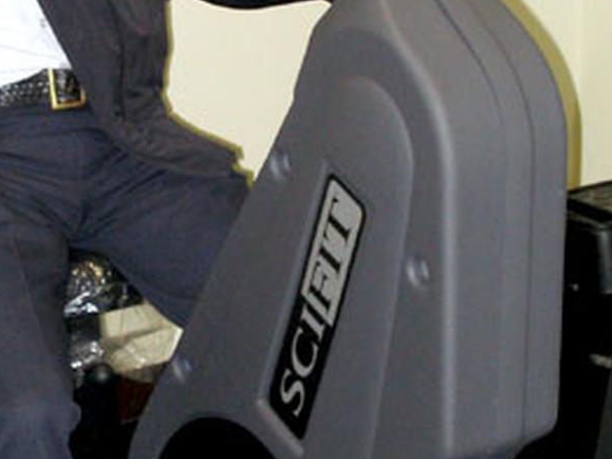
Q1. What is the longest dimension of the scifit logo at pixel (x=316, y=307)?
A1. 0.30 m

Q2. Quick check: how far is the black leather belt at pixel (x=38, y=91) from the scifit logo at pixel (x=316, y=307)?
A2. 0.86 m

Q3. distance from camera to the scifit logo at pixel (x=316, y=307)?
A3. 2.64 m

